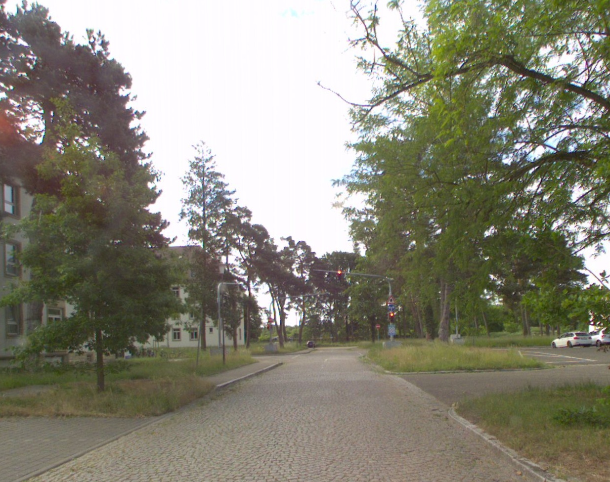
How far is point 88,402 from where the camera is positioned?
36.5ft

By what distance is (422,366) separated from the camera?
785 inches

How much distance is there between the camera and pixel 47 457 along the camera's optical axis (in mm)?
6832

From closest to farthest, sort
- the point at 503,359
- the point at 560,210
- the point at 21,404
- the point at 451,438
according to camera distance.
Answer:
the point at 451,438 → the point at 560,210 → the point at 21,404 → the point at 503,359

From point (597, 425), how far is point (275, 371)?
1985cm

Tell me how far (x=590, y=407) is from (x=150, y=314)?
12580 mm

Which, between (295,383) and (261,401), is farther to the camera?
(295,383)

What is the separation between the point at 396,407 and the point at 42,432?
7.01 meters

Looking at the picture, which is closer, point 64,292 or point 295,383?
point 64,292

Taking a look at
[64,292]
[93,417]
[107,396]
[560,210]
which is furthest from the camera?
[64,292]

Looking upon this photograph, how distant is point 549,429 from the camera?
5946mm

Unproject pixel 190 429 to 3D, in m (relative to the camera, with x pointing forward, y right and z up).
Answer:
(8.30, -2.07, -3.35)

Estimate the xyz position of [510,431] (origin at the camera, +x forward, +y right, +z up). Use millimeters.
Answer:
(6189, 2887, -2599)

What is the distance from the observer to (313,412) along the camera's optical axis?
9433 mm

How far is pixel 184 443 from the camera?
700cm

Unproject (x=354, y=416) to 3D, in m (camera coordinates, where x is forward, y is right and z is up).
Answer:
(8.77, 0.97, -3.32)

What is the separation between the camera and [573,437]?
5503mm

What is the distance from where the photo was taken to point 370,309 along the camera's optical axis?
67.0 m

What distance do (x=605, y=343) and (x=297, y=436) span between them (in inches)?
176

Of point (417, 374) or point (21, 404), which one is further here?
point (417, 374)

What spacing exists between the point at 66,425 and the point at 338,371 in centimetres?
1370

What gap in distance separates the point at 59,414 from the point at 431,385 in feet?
32.7

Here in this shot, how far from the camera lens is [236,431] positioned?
25.2ft
